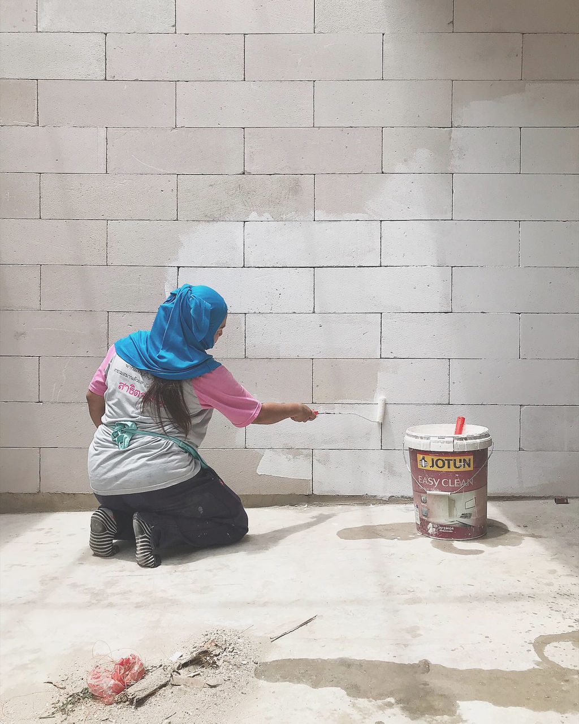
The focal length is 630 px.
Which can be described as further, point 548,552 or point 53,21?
point 53,21

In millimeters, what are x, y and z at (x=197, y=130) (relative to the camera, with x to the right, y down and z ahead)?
(-498, -1247, 3412)

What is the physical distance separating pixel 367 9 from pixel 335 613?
2.99 meters

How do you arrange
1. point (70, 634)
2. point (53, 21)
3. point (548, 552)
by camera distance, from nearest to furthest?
point (70, 634), point (548, 552), point (53, 21)

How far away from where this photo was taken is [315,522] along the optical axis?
3197 mm

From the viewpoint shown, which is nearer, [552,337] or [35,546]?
[35,546]

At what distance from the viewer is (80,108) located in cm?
341

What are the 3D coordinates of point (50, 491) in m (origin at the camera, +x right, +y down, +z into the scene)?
(-1.32, 0.72, 3.49)

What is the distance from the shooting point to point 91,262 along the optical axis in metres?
3.44

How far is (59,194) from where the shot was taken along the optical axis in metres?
3.43

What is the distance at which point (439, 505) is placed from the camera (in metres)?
2.88

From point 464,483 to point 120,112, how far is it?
2.60m

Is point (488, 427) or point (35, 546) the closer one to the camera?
point (35, 546)

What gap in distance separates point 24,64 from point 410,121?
2.09 m

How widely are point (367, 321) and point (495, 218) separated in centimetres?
88

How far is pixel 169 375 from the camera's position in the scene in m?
2.62

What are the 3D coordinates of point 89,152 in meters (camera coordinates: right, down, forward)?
(-1.08, -1.13, 3.42)

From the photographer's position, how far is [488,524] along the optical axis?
3113mm

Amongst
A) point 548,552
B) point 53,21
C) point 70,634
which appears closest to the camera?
point 70,634

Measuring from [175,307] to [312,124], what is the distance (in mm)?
1445

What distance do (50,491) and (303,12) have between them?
292 centimetres

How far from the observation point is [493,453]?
347 cm

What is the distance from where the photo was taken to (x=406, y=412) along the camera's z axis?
11.4ft
